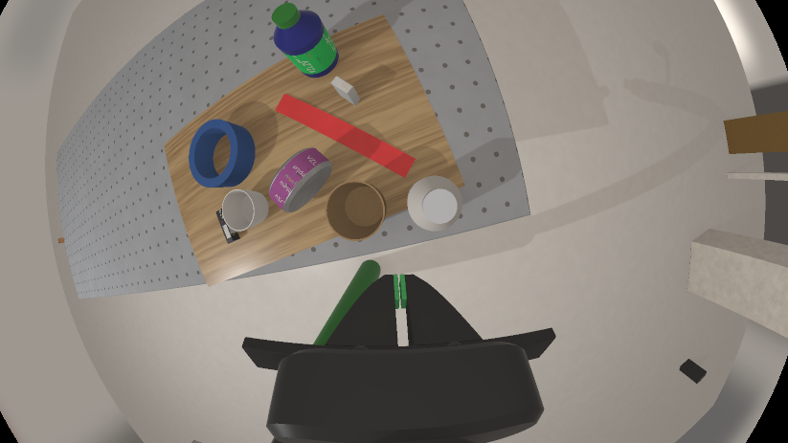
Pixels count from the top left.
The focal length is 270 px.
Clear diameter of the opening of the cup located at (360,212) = 63 millimeters
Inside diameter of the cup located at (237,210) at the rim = 56 millimeters
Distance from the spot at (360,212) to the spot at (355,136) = 105 millimeters
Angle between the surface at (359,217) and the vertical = 90 deg
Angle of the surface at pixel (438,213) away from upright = 90 deg
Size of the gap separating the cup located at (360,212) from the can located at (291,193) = 29 millimeters
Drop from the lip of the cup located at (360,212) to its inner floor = 68 millimeters
